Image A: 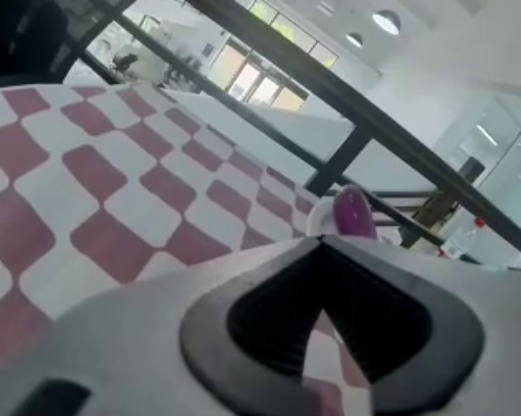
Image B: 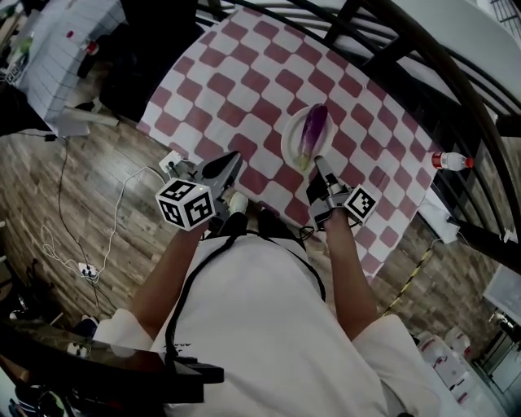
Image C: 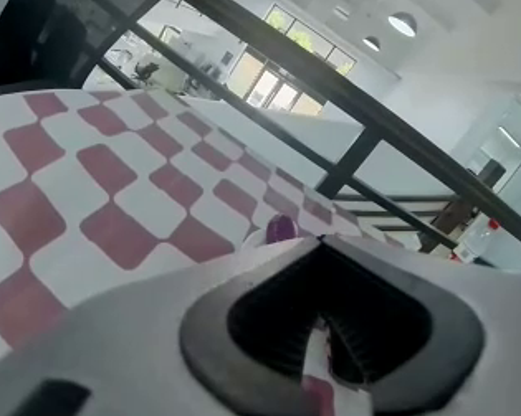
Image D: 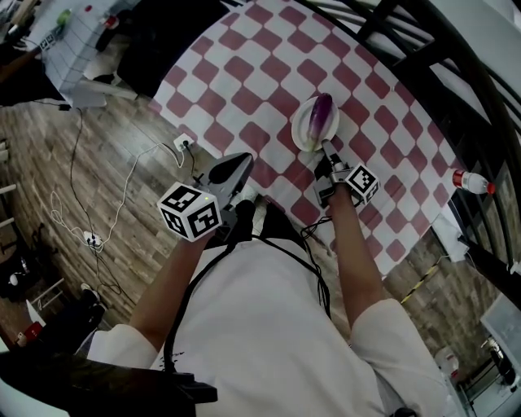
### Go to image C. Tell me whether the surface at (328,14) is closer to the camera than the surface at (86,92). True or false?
False.

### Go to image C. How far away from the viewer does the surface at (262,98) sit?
5.57 m.

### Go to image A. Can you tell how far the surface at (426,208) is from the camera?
2.36 m.

